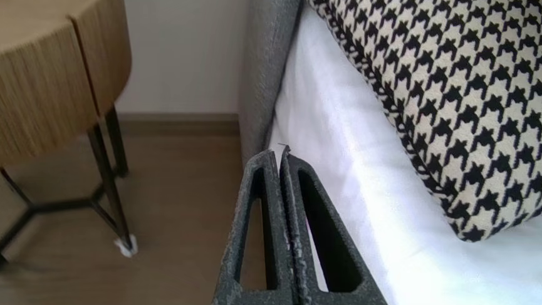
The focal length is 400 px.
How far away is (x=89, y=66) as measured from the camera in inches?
18.10

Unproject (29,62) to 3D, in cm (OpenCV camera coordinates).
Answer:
(-24.0, -9.0, 39.1)

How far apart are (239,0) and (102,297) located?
0.654 m

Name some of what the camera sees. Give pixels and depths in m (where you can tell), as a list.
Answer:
- white bed sheet (497,302): 0.237 m
- grey fabric headboard (265,46): 0.553 m
- black-and-white houndstooth cushion (465,90)

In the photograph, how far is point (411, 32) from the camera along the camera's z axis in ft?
0.903

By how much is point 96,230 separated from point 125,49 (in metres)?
0.506

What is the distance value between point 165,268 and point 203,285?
0.089 meters

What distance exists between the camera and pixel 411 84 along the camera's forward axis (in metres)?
0.267

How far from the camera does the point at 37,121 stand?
436mm

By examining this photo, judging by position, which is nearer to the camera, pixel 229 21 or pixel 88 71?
pixel 88 71

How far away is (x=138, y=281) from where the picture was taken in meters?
0.802

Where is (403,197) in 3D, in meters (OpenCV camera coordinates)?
(0.086, 0.030, 0.269)

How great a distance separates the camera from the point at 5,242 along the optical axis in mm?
825

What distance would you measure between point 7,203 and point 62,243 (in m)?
0.187

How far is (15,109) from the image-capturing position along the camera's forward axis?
409 mm

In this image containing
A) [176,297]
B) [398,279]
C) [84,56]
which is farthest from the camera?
[176,297]

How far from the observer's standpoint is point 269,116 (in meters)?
0.665

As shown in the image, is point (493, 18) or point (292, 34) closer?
point (493, 18)
